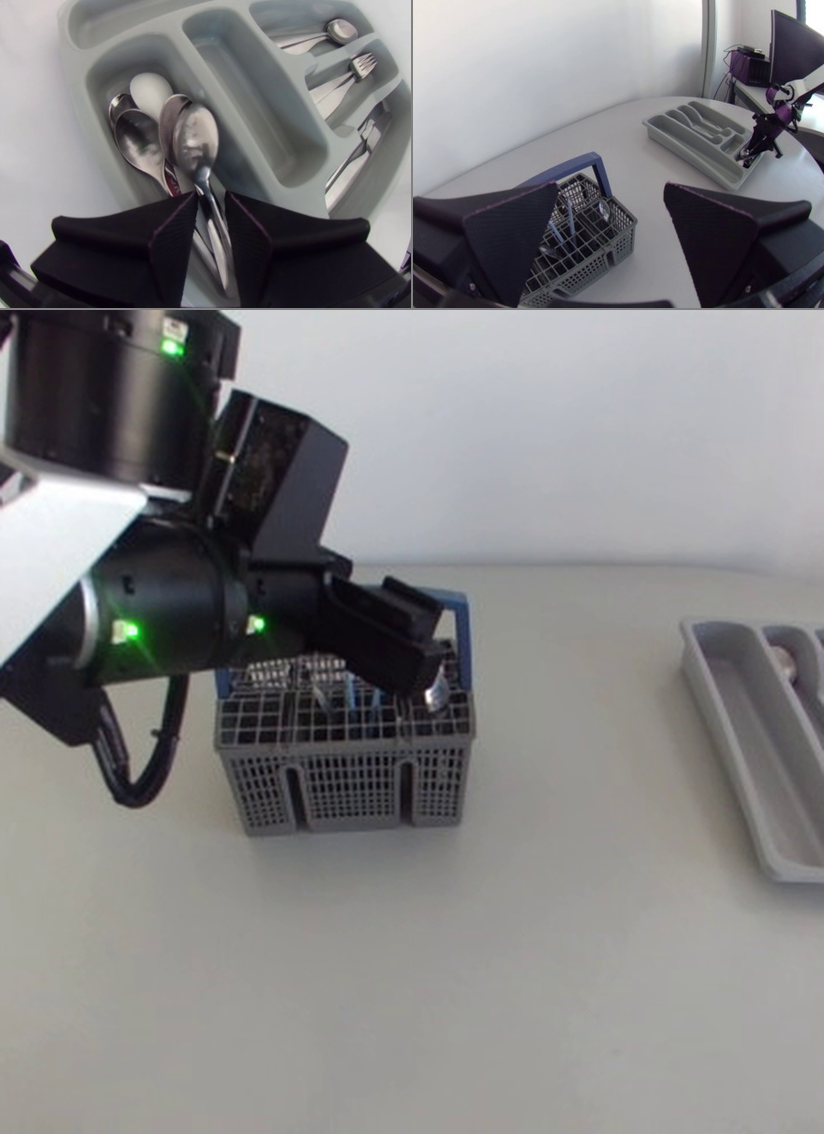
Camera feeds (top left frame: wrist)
Prompt: How far away from the viewer does the drawer tray near (x=84, y=25) sit in cm? Just the number.
Response: 12

Prompt: Give me the range from the camera to the spot at (x=254, y=143). Answer in cm. Just the number.
Response: 9

Prompt: Which is farther out, the spot at (x=117, y=240) or the spot at (x=206, y=16)?
Response: spot at (x=206, y=16)

Prompt: What is the direct line distance between the drawer tray near (x=84, y=25) and the spot at (x=276, y=66) in cm? Just the number.
Response: 17

Prompt: Looking at this photo, what's the depth of the spot at (x=97, y=212) in cm? Just the number.
Response: 11

Prompt: Tell me the distance from the camera to the spot at (x=293, y=61). Answer in cm. Just the number.
Response: 10

